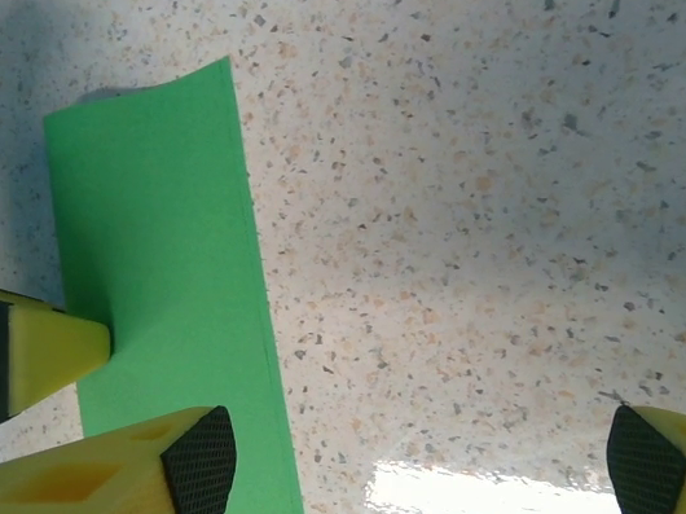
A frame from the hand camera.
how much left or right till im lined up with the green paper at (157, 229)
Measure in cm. 10.3 cm left or so.
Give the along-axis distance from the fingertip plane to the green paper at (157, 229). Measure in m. 0.113 m in the pointing direction.
